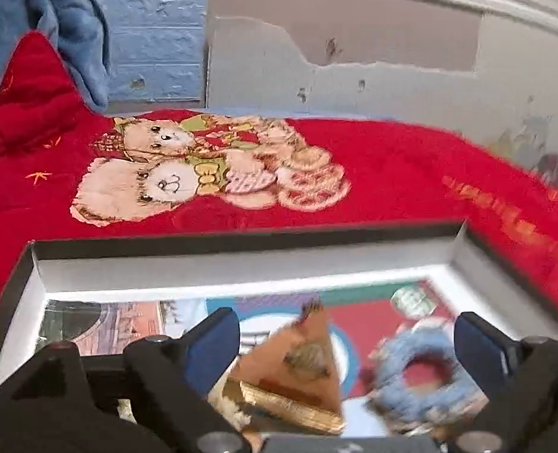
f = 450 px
- Is the spot at pixel (493, 32) at a shallower depth than the spot at pixel (304, 363)?
= no
- Is the spot at pixel (2, 88) at a shallower depth than the spot at pixel (110, 335)?
= no
- Is the spot at pixel (424, 118) at a shallower depth than the spot at pixel (6, 214)?
= no
- How far away does the spot at pixel (548, 75) sit from the point where this was shot, in mm? Just the number.
= 1152
